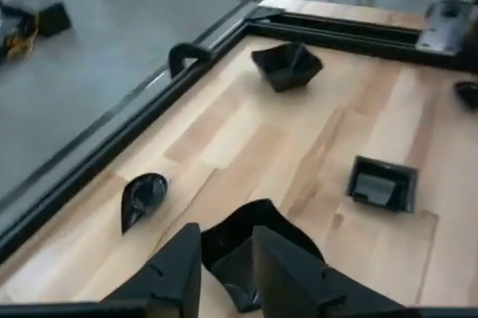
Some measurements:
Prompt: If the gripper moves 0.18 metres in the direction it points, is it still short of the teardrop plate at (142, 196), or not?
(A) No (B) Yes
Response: (B) Yes

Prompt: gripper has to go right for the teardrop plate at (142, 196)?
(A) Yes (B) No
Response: (B) No

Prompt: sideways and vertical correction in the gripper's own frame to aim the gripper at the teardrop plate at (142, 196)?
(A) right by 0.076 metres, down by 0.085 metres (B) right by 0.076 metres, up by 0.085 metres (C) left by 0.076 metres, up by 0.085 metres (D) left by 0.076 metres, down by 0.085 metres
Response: (D) left by 0.076 metres, down by 0.085 metres

